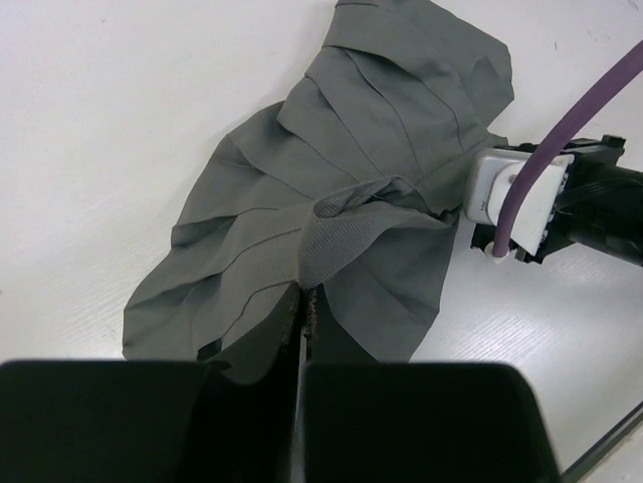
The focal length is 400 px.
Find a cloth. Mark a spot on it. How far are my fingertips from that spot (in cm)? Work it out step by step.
Where the fingertips would meet: pixel (305, 289), depth ≈ 14.9 cm
Cloth: pixel (329, 218), depth ≈ 14.6 cm
Forward = object depth - fingertip depth = 14.6 - 14.9 = -0.3 cm
Right of the fingertips ≈ 0.9 cm
Down from the fingertips ≈ -2.6 cm
Straight-line distance = sqrt(forward^2 + right^2 + down^2) = sqrt((-0.3)^2 + 0.9^2 + (-2.6)^2) = 2.8 cm
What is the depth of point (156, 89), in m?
0.367
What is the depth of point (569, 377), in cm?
37.7
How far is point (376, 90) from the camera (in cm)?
35.1
